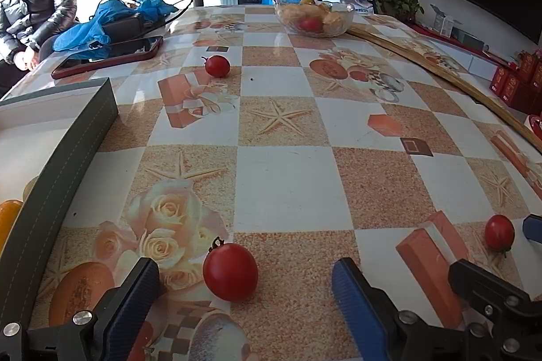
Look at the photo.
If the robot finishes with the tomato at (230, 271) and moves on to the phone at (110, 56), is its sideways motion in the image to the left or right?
left
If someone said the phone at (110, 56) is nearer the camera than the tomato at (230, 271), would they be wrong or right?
wrong
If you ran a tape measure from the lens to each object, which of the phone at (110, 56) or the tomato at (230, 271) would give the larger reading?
the phone
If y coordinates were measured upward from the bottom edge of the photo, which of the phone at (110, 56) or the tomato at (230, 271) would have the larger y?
the phone
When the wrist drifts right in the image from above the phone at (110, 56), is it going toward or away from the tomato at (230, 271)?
toward
